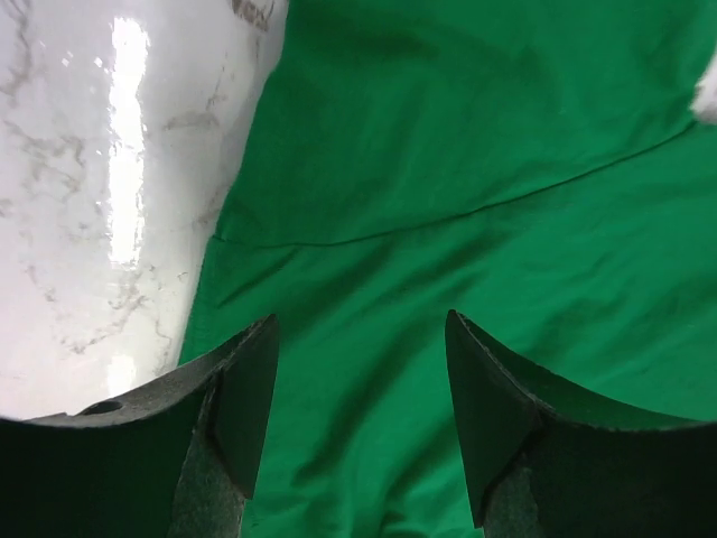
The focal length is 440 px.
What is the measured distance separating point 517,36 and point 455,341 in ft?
0.365

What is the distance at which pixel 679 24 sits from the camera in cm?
17.1

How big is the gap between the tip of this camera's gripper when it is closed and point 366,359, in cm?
6.7

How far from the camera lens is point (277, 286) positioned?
178mm

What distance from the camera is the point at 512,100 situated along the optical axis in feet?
0.550

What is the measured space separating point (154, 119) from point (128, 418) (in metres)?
0.107

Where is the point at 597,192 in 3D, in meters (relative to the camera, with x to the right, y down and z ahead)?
(0.107, -0.036, 0.200)

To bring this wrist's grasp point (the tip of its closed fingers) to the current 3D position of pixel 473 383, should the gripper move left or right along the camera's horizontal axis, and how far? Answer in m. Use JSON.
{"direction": "right", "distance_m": 0.029}

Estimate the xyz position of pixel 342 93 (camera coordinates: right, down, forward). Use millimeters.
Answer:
(-8, -61, 150)

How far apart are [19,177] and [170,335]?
0.075m

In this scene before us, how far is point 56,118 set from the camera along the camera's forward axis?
0.131 m

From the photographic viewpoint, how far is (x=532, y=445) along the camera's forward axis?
0.238ft

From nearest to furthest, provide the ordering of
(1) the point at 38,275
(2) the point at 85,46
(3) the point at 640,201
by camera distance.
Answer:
(2) the point at 85,46 → (1) the point at 38,275 → (3) the point at 640,201

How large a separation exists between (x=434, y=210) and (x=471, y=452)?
0.328 feet

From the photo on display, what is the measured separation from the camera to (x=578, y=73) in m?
0.169

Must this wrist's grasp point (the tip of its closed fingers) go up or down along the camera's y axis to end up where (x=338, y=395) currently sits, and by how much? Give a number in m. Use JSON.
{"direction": "down", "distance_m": 0.043}

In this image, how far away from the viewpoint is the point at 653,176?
0.205 m

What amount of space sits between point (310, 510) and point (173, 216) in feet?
0.606

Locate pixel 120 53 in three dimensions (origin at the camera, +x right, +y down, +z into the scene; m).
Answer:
(-0.072, -0.064, 0.127)

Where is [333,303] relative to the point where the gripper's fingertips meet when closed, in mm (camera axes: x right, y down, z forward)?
(-12, -5, 41)

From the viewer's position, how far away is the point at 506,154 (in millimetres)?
178

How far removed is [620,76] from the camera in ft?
0.575

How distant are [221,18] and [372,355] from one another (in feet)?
0.490

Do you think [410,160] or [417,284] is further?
[417,284]

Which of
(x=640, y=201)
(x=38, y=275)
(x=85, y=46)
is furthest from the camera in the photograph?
(x=640, y=201)

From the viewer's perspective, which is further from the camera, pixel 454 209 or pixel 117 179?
pixel 454 209
